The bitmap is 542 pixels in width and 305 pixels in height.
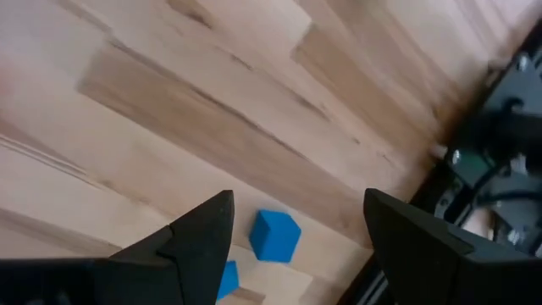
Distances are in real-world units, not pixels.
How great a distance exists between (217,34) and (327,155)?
131mm

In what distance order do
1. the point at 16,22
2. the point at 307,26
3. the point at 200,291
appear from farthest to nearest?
the point at 307,26
the point at 16,22
the point at 200,291

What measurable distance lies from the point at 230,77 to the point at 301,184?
0.108 metres

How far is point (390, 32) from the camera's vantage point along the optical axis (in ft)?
0.752

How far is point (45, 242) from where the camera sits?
185 millimetres

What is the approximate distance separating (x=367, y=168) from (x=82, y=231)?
238mm

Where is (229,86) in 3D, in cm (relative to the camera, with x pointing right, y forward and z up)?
(-3.4, 19.7, 4.8)

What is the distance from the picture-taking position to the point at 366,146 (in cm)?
25.3

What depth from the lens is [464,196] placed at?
28.5cm

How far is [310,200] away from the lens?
0.819 feet

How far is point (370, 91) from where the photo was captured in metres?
0.239

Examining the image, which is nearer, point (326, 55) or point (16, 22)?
point (16, 22)

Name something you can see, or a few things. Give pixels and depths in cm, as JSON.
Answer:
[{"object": "blue cube", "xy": [274, 235], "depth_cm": 21.5}]

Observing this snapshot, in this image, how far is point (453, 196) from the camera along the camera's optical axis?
284mm

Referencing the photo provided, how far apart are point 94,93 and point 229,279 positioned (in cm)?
17.9

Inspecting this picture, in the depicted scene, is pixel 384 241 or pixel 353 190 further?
pixel 353 190

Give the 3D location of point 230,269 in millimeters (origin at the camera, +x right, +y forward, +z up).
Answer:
(-40, 239, -101)

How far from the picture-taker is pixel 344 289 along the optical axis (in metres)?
0.298
